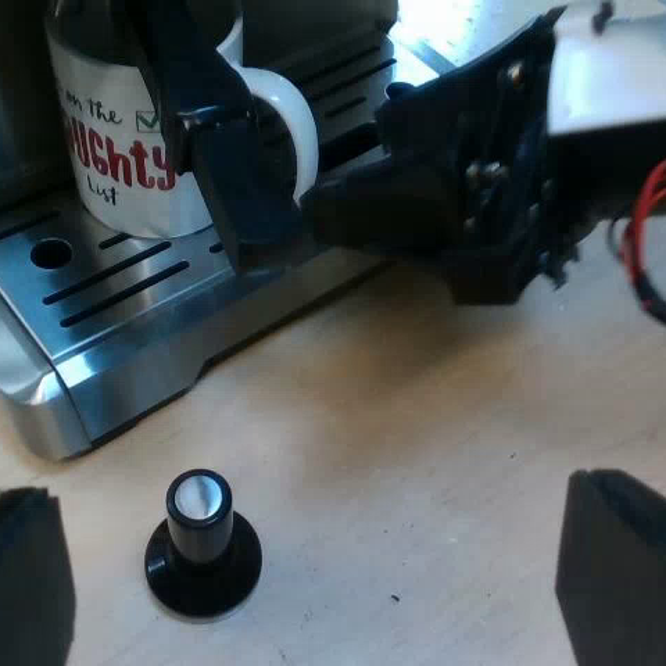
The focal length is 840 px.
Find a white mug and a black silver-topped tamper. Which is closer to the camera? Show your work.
White mug: pixel (128, 186), depth ≈ 37.1 cm
Black silver-topped tamper: pixel (204, 551), depth ≈ 32.4 cm
Compare the depths: 32.4 < 37.1
Answer: black silver-topped tamper
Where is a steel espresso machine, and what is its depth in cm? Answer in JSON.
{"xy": [90, 319], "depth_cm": 36.8}
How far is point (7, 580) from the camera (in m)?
0.097
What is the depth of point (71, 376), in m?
0.353
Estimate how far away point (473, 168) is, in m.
0.257
